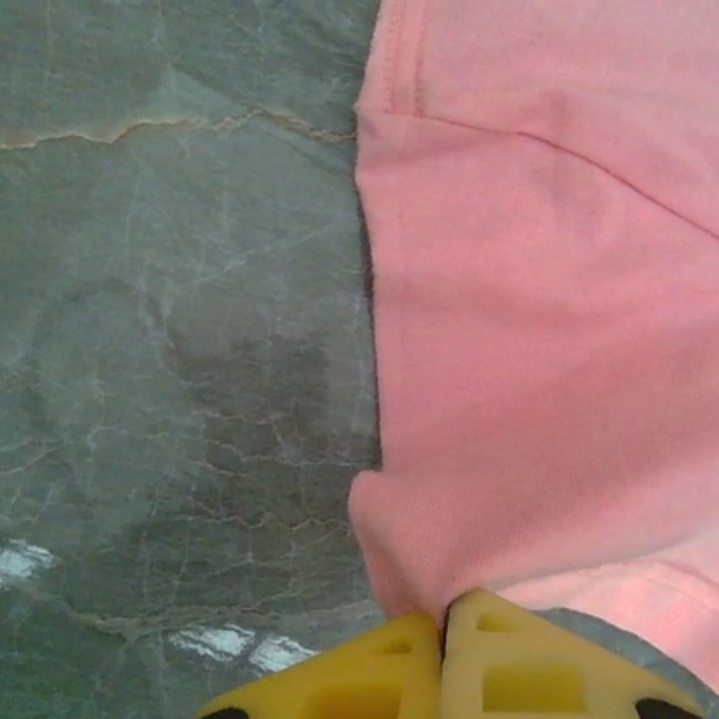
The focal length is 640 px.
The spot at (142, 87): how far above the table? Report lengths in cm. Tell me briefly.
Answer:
It's 0.0 cm up.
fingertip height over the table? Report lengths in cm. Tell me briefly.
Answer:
I'd estimate 6.5 cm.
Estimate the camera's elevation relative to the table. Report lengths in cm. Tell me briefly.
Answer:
The camera is at 15.5 cm.
